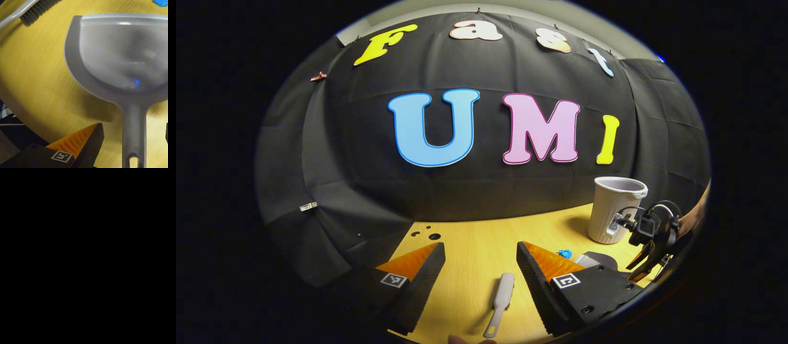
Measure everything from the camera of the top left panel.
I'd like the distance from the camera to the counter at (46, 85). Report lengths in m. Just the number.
0.223

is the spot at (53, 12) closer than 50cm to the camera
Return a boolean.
true

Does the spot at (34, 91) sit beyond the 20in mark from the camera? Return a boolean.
false

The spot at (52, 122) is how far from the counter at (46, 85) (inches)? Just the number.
2.9

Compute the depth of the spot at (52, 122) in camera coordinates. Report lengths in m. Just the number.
0.219

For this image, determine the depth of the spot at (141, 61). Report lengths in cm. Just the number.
15.2

